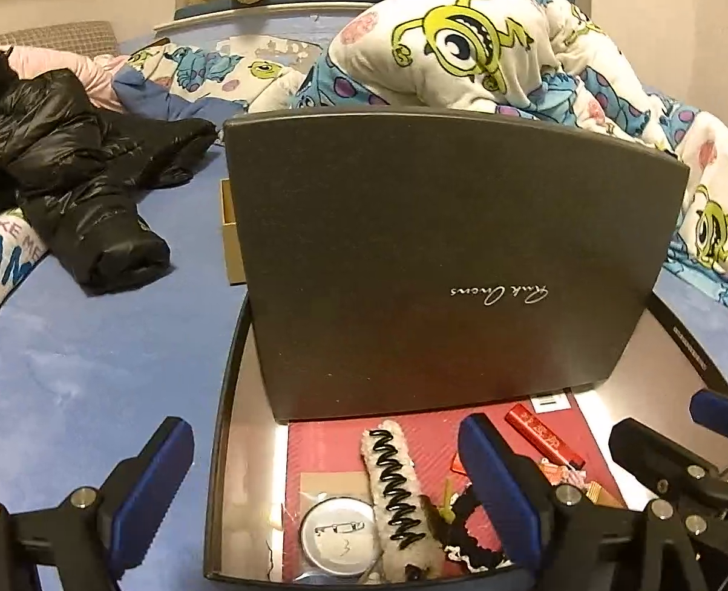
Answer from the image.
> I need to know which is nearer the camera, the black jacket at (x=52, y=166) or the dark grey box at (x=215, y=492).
The dark grey box, it seems.
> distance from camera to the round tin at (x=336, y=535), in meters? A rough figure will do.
It's roughly 0.19 m from the lens.
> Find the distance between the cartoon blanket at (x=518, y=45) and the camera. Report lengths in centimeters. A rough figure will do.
Maybe 46 cm.
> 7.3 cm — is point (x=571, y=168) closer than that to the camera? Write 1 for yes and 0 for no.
0
